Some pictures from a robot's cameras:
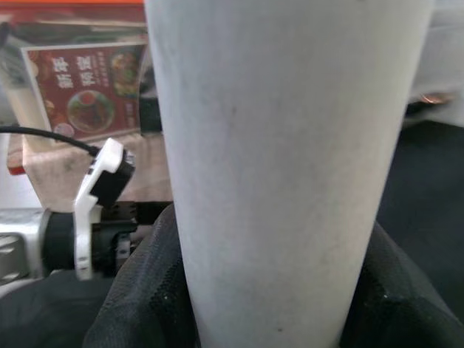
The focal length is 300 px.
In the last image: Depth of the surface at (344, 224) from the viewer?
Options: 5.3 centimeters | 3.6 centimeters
5.3 centimeters
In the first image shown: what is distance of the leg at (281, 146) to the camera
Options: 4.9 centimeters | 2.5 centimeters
4.9 centimeters
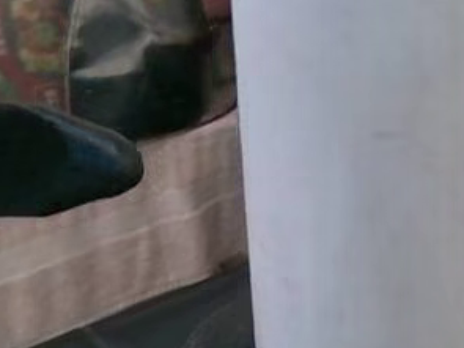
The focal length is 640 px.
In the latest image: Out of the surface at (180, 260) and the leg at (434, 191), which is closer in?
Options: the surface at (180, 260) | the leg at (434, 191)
the leg at (434, 191)
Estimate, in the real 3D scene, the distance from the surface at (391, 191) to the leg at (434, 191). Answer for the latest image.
0.4 centimeters.
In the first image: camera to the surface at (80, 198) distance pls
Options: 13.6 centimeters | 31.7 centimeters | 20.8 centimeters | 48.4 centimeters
20.8 centimeters
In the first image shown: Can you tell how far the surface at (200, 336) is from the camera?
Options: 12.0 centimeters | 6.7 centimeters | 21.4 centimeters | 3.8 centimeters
6.7 centimeters
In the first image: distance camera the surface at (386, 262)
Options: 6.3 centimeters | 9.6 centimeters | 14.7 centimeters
6.3 centimeters
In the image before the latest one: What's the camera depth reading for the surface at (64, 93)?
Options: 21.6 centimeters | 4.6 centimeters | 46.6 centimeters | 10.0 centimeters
46.6 centimeters
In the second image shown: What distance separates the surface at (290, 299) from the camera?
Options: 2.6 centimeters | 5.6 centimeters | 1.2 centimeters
5.6 centimeters
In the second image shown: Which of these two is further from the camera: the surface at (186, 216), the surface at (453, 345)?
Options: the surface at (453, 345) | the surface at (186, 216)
the surface at (186, 216)
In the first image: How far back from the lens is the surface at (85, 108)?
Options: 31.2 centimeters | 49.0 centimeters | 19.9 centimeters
49.0 centimeters
